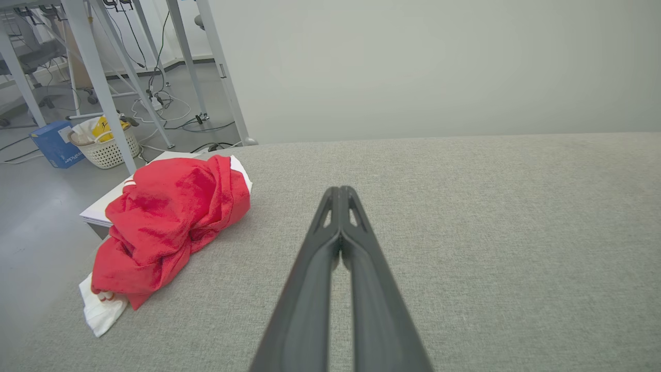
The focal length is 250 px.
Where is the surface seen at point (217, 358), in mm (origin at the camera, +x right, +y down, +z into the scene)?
(-90, 148, 198)

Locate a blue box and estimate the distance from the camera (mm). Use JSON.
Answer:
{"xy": [54, 144], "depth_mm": 1173}

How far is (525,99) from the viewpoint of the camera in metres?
0.595

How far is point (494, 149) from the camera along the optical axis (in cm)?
39.6

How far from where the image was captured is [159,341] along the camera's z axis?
0.693 feet

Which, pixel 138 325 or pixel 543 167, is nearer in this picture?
pixel 138 325

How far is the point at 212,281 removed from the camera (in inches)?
9.83

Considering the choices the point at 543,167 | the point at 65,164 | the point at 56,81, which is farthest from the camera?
the point at 56,81

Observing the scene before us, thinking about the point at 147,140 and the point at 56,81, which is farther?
the point at 56,81

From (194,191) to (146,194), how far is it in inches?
2.06

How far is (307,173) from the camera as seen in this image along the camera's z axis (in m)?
0.377

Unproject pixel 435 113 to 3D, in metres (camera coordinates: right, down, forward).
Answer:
(0.272, -0.162, 0.645)

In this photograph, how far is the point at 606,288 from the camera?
205mm

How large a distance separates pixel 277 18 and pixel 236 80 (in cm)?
19.1

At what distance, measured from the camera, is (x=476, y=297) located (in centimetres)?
21.3

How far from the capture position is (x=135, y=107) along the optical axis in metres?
1.855

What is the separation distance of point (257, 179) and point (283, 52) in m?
0.370

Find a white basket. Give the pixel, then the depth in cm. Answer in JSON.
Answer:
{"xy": [105, 147], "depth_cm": 114.5}

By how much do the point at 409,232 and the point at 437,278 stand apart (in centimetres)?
5.5
